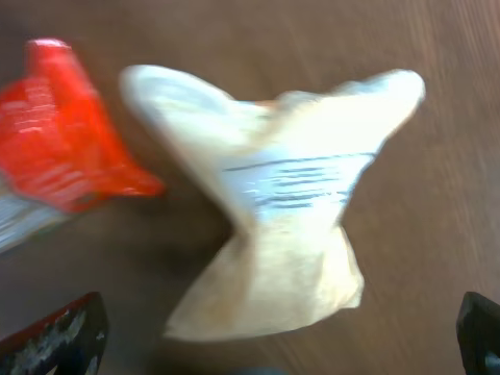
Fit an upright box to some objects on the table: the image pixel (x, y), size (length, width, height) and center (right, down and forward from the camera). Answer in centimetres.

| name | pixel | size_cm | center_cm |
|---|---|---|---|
| white candy wrapper | [284, 171] | [17.2, 13.8, 7.8] | [1.7, 2.2, 19.5] |

